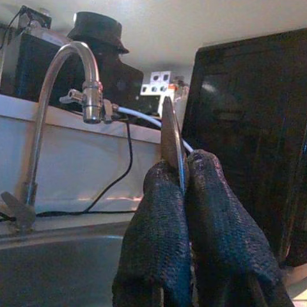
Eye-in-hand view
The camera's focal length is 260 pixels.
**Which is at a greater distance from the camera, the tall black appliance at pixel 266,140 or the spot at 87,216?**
the spot at 87,216

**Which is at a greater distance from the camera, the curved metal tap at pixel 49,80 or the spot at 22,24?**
the spot at 22,24

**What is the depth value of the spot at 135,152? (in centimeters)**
66.1 cm

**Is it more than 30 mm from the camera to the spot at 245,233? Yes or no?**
yes

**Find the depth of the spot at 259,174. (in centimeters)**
48.1 cm

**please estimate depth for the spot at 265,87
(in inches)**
18.8 in

